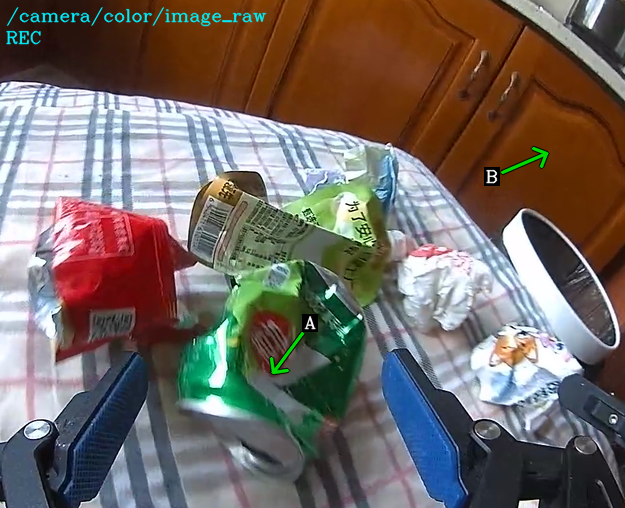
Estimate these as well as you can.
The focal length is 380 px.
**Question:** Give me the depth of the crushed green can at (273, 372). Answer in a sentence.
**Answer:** The camera is 13.5 centimeters from the crushed green can at (273, 372).

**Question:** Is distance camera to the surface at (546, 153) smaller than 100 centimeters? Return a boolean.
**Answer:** True

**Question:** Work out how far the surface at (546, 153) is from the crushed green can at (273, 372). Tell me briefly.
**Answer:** Straight line: 73.4 centimeters.

